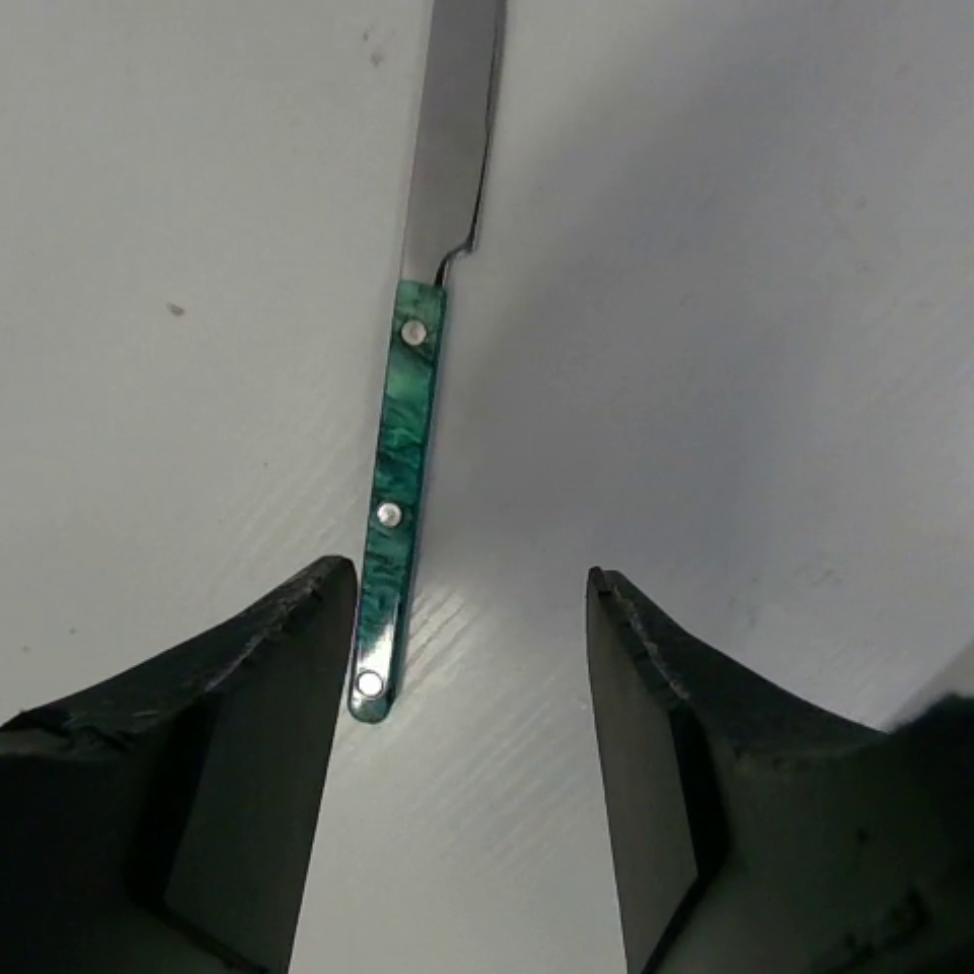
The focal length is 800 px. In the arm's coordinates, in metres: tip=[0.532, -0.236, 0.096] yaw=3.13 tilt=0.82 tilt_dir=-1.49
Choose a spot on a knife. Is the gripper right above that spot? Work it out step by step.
Knife: at (467, 29)
Going straight down, the gripper lands at: (498, 541)
Gap right in the picture: about -0.006 m
Gap up in the picture: about 0.125 m
Picture right, in the arm's axes = (cos(yaw), sin(yaw)) = (cos(3.13), sin(3.13)) = (-1.000, 0.012)
Picture up, in the arm's axes = (-sin(yaw), cos(yaw)) = (-0.012, -1.000)
Move = gap right * picture right + gap up * picture up = -0.006 * (-1.000, 0.012) + 0.125 * (-0.012, -1.000) = (0.005, -0.125) m
Goal = tip + move = (0.532, -0.236) + (0.005, -0.125) = (0.537, -0.361) m
Distance to move = sqrt(0.005^2 + (-0.125)^2) = 0.125 m
Lined up (within 0.02 m)? 0.125 >= 0.02, so no
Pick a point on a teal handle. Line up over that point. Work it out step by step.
Teal handle: at (423, 303)
Going straight down, the gripper lands at: (498, 541)
Gap right in the picture: about -0.018 m
Gap up in the picture: about 0.060 m
Picture right, in the arm's axes = (cos(yaw), sin(yaw)) = (cos(3.13), sin(3.13)) = (-1.000, 0.012)
Picture up, in the arm's axes = (-sin(yaw), cos(yaw)) = (-0.012, -1.000)
Move = gap right * picture right + gap up * picture up = -0.018 * (-1.000, 0.012) + 0.060 * (-0.012, -1.000) = (0.017, -0.060) m
Goal = tip + move = (0.532, -0.236) + (0.017, -0.060) = (0.549, -0.296) m
Distance to move = sqrt(0.017^2 + (-0.060)^2) = 0.062 m
Lined up already (within 0.02 m)? 0.062 >= 0.02, so no
